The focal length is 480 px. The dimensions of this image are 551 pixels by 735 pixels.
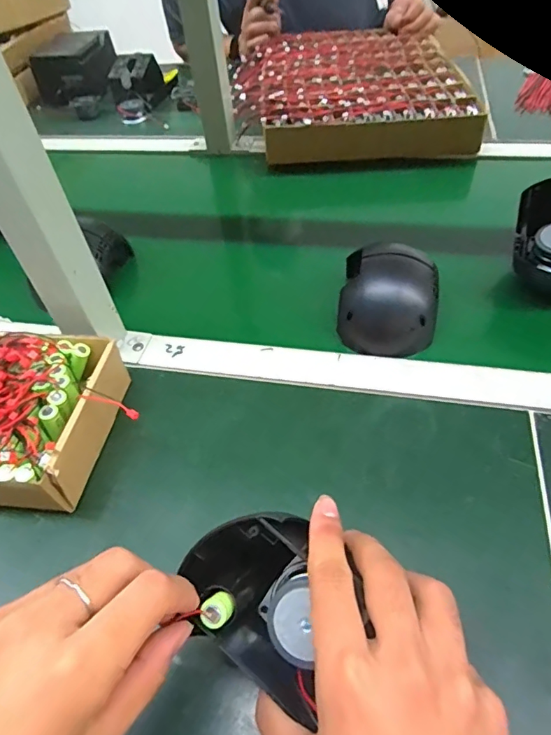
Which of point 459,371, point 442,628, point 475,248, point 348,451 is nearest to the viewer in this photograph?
point 442,628

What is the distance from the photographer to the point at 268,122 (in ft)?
2.195

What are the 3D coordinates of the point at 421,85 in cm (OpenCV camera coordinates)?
(22.3, -43.0, 72.9)

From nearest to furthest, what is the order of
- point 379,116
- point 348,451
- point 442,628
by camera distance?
point 442,628 → point 348,451 → point 379,116

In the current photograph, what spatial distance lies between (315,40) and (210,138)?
36.1 centimetres

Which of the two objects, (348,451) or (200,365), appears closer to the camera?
(348,451)

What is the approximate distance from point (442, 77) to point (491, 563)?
73.1 cm

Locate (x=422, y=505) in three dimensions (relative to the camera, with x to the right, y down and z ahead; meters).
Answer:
(0.106, 0.099, 0.345)

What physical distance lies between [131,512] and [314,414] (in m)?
0.164

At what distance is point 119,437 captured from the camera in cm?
40.8

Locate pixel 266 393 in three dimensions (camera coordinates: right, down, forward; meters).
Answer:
(-0.008, 0.024, 0.430)

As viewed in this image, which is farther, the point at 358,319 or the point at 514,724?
the point at 358,319

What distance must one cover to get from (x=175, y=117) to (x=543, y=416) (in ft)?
2.727

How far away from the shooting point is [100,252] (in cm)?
52.1

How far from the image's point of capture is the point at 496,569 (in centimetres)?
31.1

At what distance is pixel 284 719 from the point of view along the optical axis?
0.227 metres

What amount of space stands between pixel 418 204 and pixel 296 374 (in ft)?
1.465

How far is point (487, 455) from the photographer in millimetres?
366

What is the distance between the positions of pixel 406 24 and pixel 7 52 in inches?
29.86

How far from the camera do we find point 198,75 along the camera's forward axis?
0.670 m

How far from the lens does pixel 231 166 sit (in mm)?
760

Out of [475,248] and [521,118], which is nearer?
[475,248]

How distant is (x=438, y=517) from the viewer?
338 millimetres
